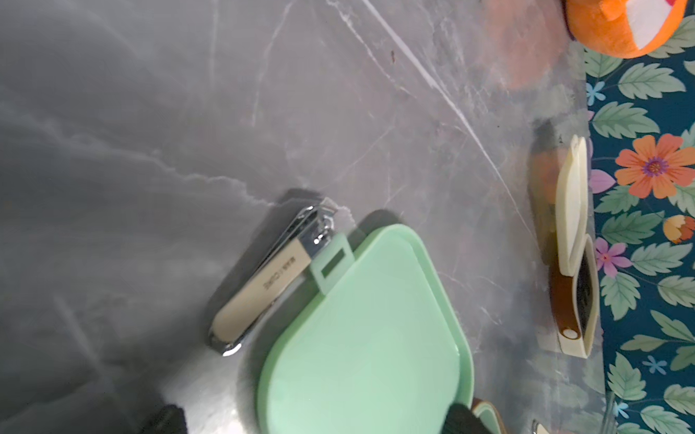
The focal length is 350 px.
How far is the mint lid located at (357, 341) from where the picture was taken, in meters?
0.145 m
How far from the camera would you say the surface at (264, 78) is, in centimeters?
11.8 cm
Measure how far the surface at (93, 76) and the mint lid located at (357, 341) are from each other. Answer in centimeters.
12.2 cm
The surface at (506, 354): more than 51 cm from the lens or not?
no
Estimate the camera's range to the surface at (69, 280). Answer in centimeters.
7.5 cm
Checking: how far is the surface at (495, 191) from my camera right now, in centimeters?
26.6 cm
